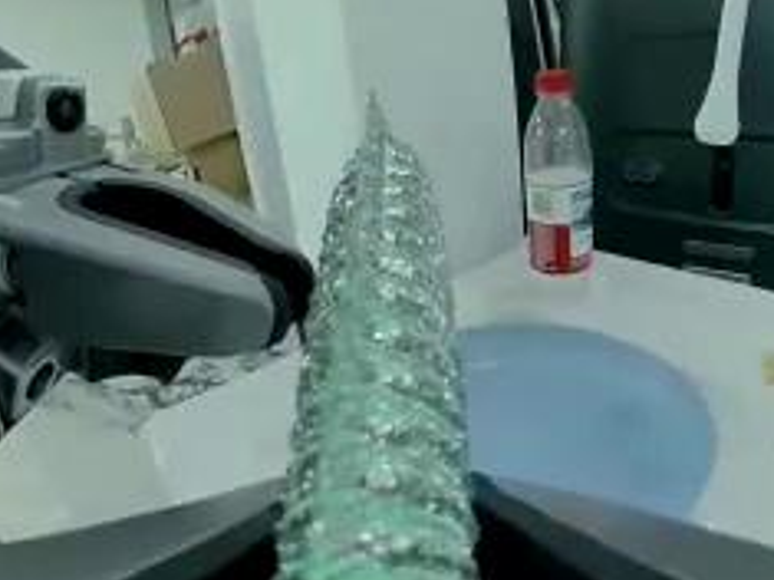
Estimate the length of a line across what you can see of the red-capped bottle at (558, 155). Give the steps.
Physical size ≈ 19.8 cm
Edges: (558, 67), (558, 275)
Size in pixels = 275 - 67 = 208 px
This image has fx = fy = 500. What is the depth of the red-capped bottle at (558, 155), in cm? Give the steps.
Distance = focal length × physical size / size in pixels = 500 × 19.8 / 208 = 47.6 cm
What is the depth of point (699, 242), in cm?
65.4
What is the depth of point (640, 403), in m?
0.355
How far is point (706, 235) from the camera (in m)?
0.645
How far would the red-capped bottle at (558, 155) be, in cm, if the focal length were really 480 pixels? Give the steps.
Distance = focal length × physical size / size in pixels = 480 × 19.8 / 208 = 45.7 cm
